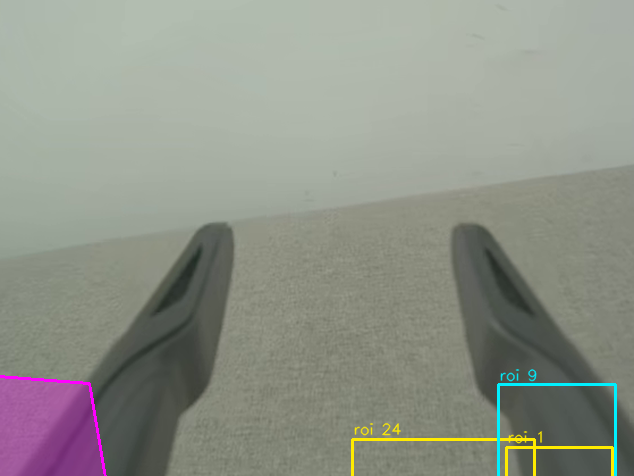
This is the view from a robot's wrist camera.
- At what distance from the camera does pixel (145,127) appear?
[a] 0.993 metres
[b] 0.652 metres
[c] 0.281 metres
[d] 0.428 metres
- b
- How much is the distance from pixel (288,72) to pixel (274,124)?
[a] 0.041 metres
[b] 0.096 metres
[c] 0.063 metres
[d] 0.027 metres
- c
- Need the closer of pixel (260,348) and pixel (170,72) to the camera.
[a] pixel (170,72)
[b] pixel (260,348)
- b
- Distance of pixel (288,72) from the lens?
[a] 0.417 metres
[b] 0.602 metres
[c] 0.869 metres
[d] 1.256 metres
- b
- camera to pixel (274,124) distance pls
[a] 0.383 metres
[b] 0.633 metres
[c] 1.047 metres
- b
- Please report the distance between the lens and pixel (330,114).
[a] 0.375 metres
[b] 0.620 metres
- b
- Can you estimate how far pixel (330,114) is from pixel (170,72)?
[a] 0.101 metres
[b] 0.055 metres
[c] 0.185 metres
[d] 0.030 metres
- c
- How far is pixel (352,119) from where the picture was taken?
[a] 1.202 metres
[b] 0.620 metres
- b
